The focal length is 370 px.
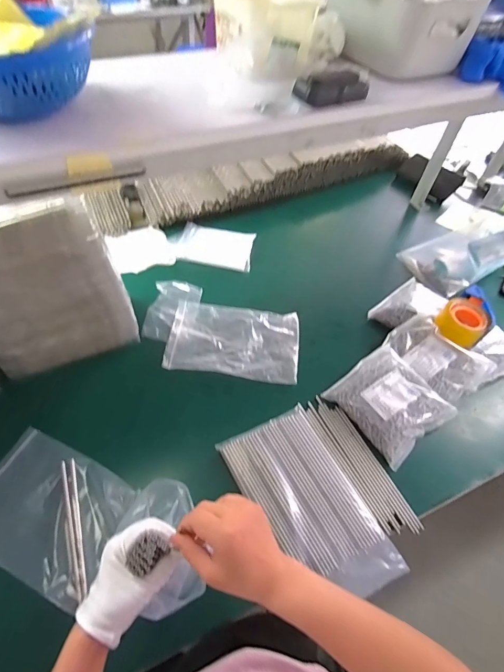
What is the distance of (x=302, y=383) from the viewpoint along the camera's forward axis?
78.6cm

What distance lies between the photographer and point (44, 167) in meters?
0.406

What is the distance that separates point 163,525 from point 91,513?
0.273m

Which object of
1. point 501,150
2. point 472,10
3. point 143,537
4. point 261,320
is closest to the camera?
point 143,537

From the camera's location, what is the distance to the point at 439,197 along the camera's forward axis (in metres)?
1.190

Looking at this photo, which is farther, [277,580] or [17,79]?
[17,79]

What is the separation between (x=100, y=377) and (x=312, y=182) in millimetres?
862

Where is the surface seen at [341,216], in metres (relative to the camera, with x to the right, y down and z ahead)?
(0.292, -0.391, 1.249)

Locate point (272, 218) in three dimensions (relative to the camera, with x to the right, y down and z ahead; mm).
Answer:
(64, -381, 1220)

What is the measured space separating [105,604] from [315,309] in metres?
0.745

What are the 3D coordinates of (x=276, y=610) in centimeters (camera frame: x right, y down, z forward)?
(2.2, 25.1, 33.7)

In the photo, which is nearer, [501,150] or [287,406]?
[287,406]

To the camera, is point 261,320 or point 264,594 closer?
point 264,594

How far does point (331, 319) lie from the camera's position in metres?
0.917

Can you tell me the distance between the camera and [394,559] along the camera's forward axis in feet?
1.912

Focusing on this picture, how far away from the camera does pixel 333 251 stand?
114.7 cm

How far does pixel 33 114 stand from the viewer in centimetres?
44.5

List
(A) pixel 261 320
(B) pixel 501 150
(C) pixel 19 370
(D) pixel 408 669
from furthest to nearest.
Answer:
(B) pixel 501 150
(A) pixel 261 320
(C) pixel 19 370
(D) pixel 408 669

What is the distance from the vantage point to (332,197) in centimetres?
128.2

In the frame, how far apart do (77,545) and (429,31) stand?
0.918 metres

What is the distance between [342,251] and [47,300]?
2.742ft

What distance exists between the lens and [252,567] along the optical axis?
1.116 feet

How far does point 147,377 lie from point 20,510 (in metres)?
0.322
